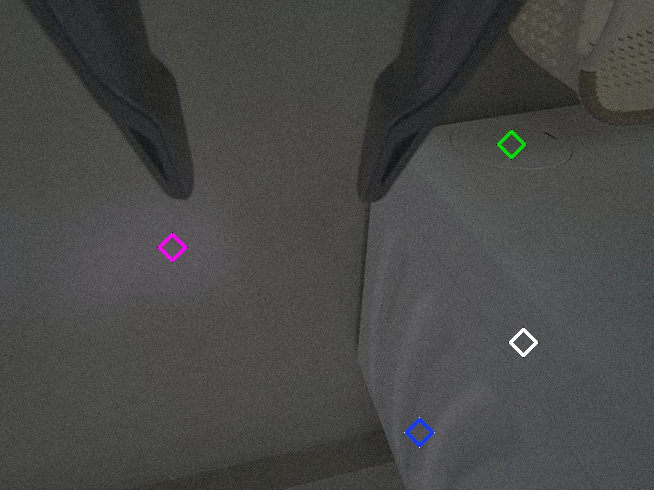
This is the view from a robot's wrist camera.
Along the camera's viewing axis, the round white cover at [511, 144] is 0.386 metres out.
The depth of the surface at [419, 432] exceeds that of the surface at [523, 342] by 0.179 metres.
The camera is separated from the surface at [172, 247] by 0.440 metres.
